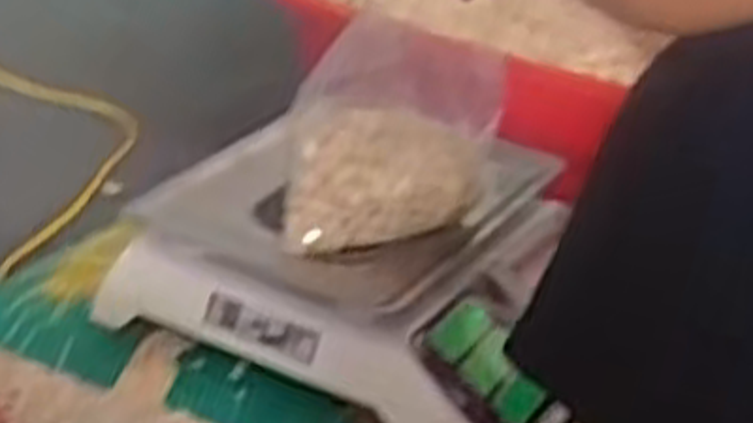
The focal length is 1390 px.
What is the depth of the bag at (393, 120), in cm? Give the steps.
Edges: (368, 12), (368, 249)
Actual span ≈ 18.4 cm
Span in the image = 249 - 12 = 237 px
Depth = focal length · actual span / span in the image = 1390 · 18.4 / 237 = 107.9 cm
